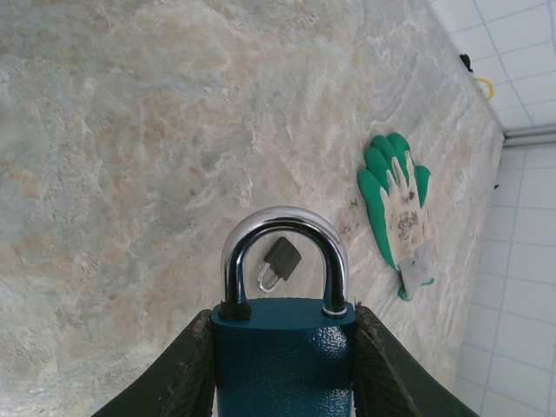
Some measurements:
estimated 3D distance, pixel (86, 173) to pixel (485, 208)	0.665 m
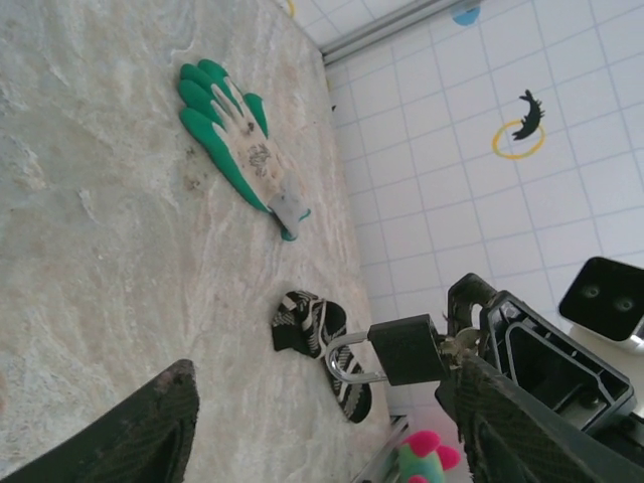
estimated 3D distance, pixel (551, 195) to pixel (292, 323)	0.487 m
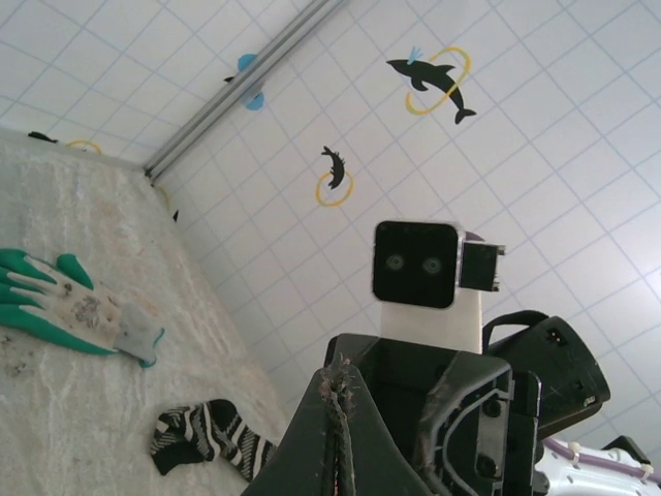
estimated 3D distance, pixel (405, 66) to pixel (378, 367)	0.703 m
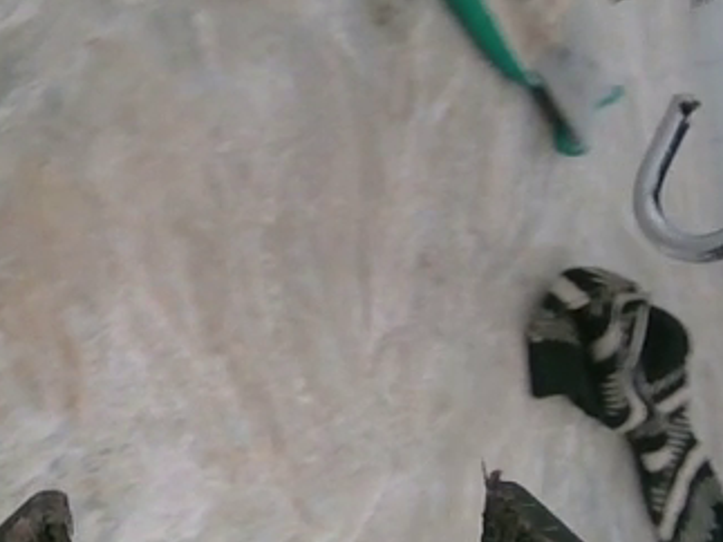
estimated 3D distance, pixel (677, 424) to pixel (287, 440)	0.318 m
